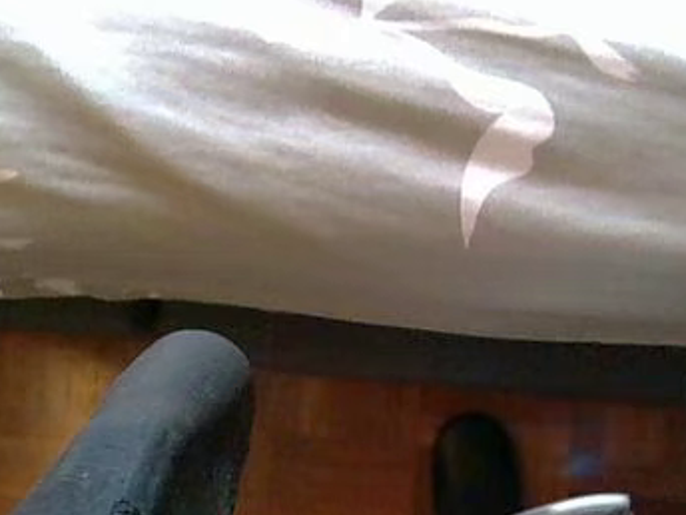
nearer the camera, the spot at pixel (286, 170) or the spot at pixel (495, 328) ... the spot at pixel (286, 170)
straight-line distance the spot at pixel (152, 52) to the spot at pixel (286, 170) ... 5.6 centimeters
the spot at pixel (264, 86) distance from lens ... 26.8 centimeters
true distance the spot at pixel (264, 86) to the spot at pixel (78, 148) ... 6.8 centimeters
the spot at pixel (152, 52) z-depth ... 27.2 centimeters
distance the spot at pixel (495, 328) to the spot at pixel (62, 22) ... 20.1 centimeters
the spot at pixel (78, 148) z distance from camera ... 28.4 centimeters
